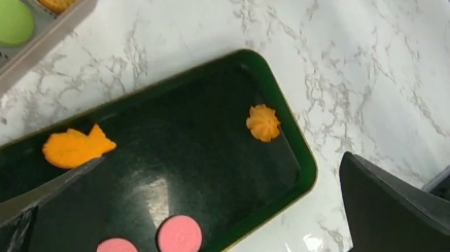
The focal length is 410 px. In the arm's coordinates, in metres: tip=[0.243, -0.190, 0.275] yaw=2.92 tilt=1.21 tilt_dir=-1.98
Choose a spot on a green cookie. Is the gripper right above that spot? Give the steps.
Green cookie: pixel (7, 19)
Going straight down, the gripper lands at: (105, 205)
Error right in the picture ≈ -0.103 m
Error up in the picture ≈ 0.160 m
Picture right, in the arm's axes = (cos(yaw), sin(yaw)) = (cos(2.92), sin(2.92)) = (-0.976, 0.220)
Picture up, in the arm's axes = (-sin(yaw), cos(yaw)) = (-0.220, -0.976)
Move = error right × picture right + error up × picture up = -0.103 × (-0.976, 0.220) + 0.160 × (-0.220, -0.976) = (0.065, -0.179) m
Target = tip + move = (0.243, -0.190) + (0.065, -0.179) = (0.308, -0.369) m
Length of the move = √(0.065² + (-0.179)²) = 0.190 m
Lined up (within 0.02 m)? 0.190 ≥ 0.02, so no
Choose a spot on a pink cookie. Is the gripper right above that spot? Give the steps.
Pink cookie: pixel (178, 236)
Going straight down, the gripper lands at: (105, 205)
Error right in the picture ≈ 0.071 m
Error up in the picture ≈ -0.028 m
Picture right, in the arm's axes = (cos(yaw), sin(yaw)) = (cos(2.92), sin(2.92)) = (-0.976, 0.220)
Picture up, in the arm's axes = (-sin(yaw), cos(yaw)) = (-0.220, -0.976)
Move = error right × picture right + error up × picture up = 0.071 × (-0.976, 0.220) + (-0.028) × (-0.220, -0.976) = (-0.063, 0.043) m
Target = tip + move = (0.243, -0.190) + (-0.063, 0.043) = (0.180, -0.147) m
Length of the move = √((-0.063)² + 0.043²) = 0.076 m
Lined up (within 0.02 m)? 0.076 ≥ 0.02, so no
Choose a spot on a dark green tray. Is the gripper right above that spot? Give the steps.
Dark green tray: pixel (187, 157)
Going straight down, the gripper lands at: (105, 205)
Error right in the picture ≈ 0.080 m
Error up in the picture ≈ 0.051 m
Picture right, in the arm's axes = (cos(yaw), sin(yaw)) = (cos(2.92), sin(2.92)) = (-0.976, 0.220)
Picture up, in the arm's axes = (-sin(yaw), cos(yaw)) = (-0.220, -0.976)
Move = error right × picture right + error up × picture up = 0.080 × (-0.976, 0.220) + 0.051 × (-0.220, -0.976) = (-0.089, -0.032) m
Target = tip + move = (0.243, -0.190) + (-0.089, -0.032) = (0.154, -0.222) m
Length of the move = √((-0.089)² + (-0.032)²) = 0.095 m
Lined up (within 0.02 m)? 0.095 ≥ 0.02, so no
